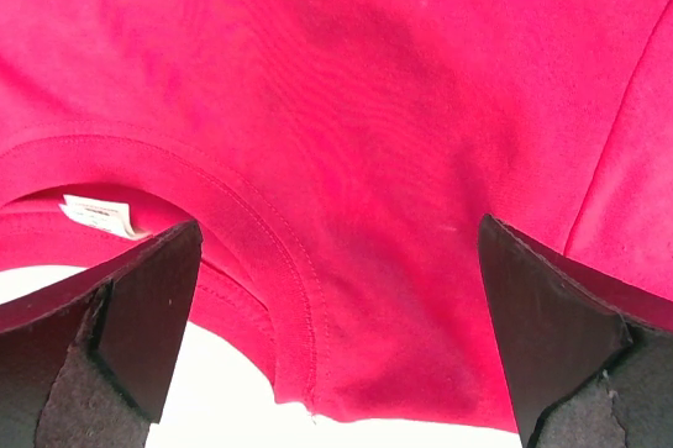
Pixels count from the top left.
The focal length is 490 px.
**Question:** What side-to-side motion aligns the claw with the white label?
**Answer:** Laterally, the white label lies away from the gripper tips by 9 cm to the left.

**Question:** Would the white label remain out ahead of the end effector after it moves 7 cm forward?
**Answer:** No.

